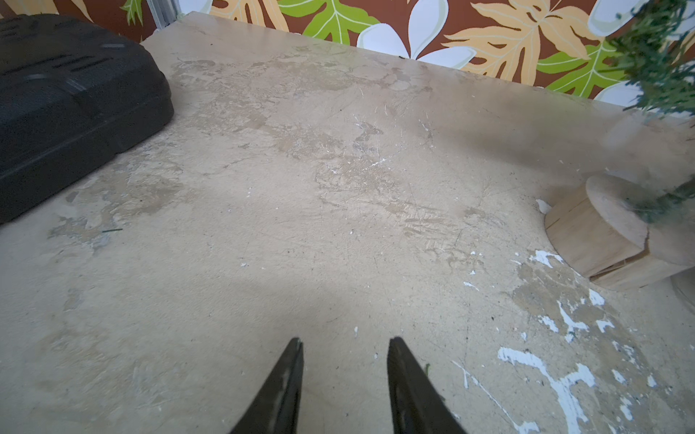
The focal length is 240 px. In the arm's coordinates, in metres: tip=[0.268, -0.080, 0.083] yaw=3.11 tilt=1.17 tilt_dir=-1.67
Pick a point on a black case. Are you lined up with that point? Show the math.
Black case: pixel (85, 95)
Going straight down, the gripper lands at: (327, 382)
Error right in the image ≈ -0.200 m
Error up in the image ≈ 0.163 m
Image right, in the arm's axes = (cos(yaw), sin(yaw)) = (cos(3.11), sin(3.11)) = (-1.000, 0.032)
Image up, in the arm's axes = (-sin(yaw), cos(yaw)) = (-0.032, -1.000)
Move = error right * image right + error up * image up = -0.200 * (-1.000, 0.032) + 0.163 * (-0.032, -1.000) = (0.195, -0.169) m
Target = tip + move = (0.268, -0.080) + (0.195, -0.169) = (0.463, -0.249) m
Length of the move = sqrt(0.195^2 + (-0.169)^2) = 0.258 m
Lined up (within 0.02 m)? 0.258 >= 0.02, so no
